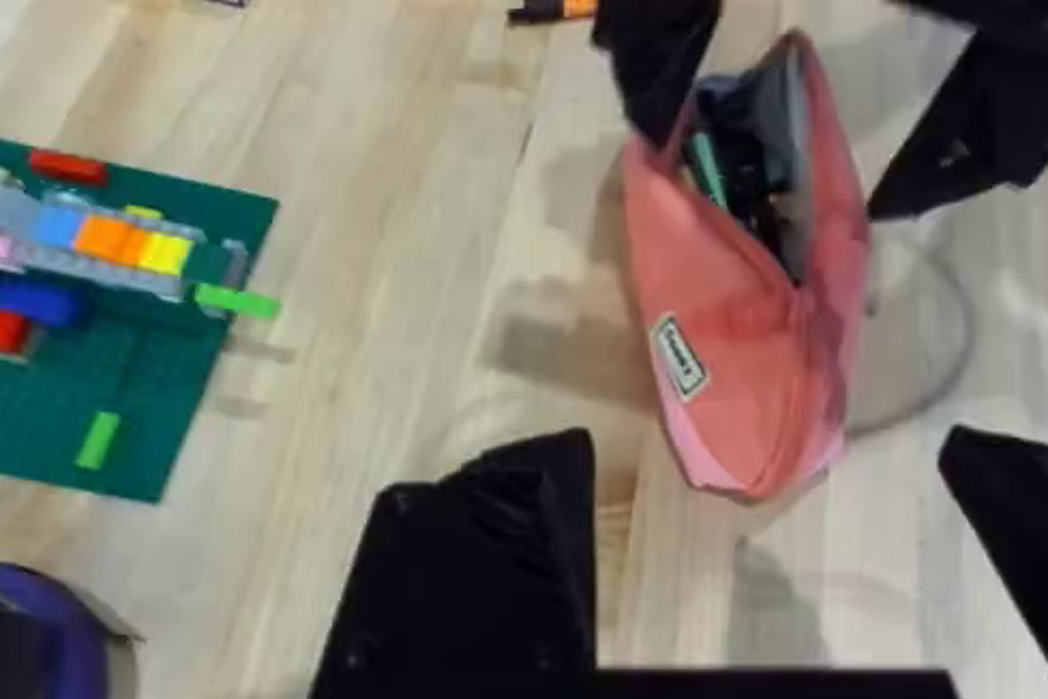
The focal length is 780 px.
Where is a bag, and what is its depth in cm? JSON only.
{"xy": [753, 311], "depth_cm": 30.5}
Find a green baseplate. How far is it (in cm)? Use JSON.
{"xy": [123, 365], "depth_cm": 34.8}
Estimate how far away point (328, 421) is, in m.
0.356
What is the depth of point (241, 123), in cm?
41.1
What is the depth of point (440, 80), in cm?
44.0
